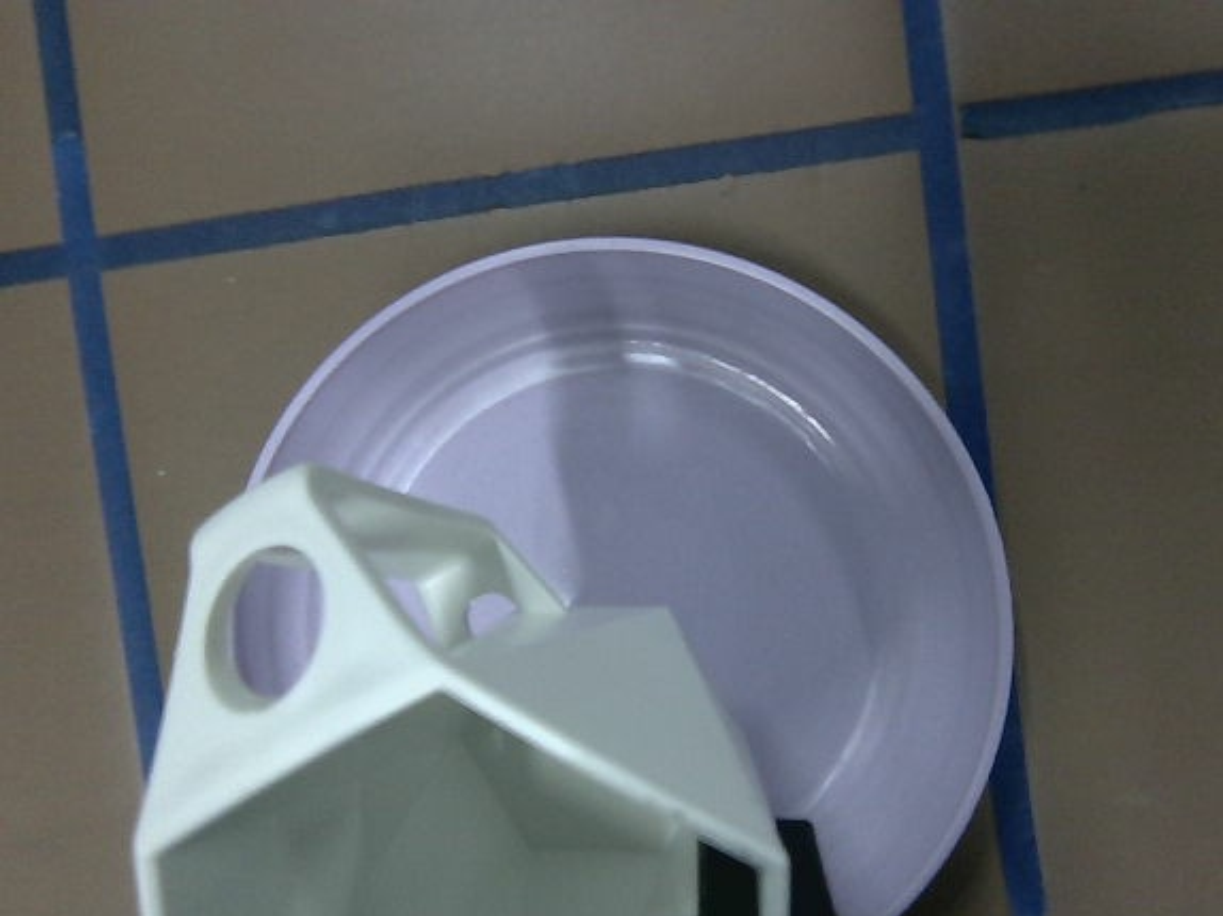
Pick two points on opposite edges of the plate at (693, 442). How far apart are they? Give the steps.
Actual size ≈ 17.9 cm
Edges: (412, 294), (999, 730)
Apparent size = √((999 - 412)² + (730 - 294)²) = 731 px
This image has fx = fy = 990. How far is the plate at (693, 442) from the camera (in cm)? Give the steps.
Distance from the camera = focal length · actual size / apparent size = 990 · 17.9 / 731 = 24.2 cm
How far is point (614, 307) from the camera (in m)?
0.255
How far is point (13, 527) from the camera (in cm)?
28.2
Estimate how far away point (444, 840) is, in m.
0.180
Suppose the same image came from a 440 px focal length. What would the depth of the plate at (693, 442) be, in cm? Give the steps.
Distance from the camera = focal length · actual size / apparent size = 440 · 17.9 / 731 = 10.8 cm
